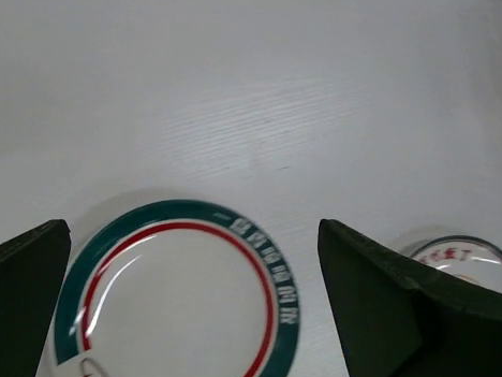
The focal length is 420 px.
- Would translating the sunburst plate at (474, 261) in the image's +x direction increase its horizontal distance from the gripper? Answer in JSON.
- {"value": true}
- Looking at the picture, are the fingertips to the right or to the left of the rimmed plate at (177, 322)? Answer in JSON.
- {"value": "right"}
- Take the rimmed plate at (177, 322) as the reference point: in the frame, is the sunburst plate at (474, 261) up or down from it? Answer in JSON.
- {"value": "up"}
